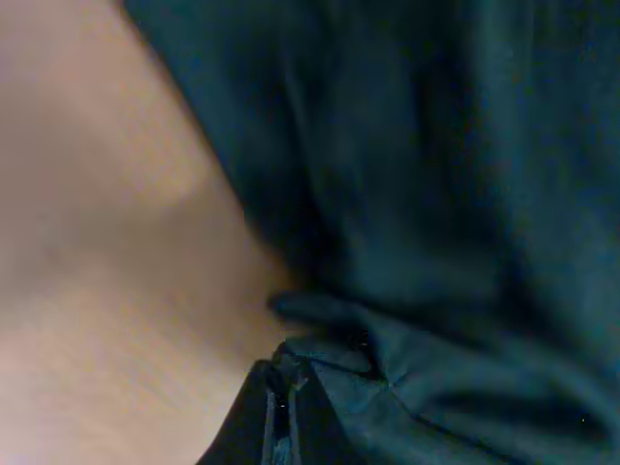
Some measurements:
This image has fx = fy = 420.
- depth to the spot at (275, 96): 14 centimeters
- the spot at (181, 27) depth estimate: 14 centimeters
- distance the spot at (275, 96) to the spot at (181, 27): 4 centimeters
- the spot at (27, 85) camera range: 13 centimeters
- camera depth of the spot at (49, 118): 13 centimeters
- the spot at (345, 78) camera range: 15 centimeters
